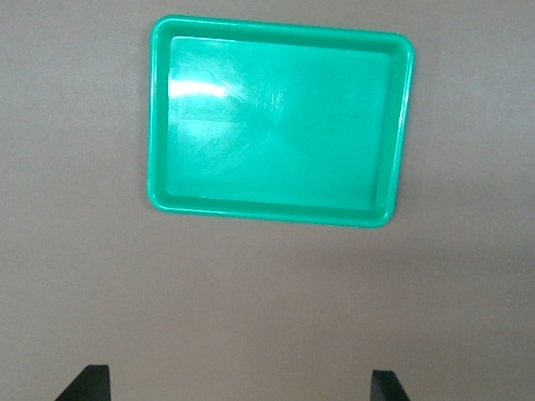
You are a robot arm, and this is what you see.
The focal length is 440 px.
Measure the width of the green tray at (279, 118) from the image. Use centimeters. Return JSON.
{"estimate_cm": 33.5}
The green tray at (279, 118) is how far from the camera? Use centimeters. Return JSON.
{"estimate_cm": 60.2}
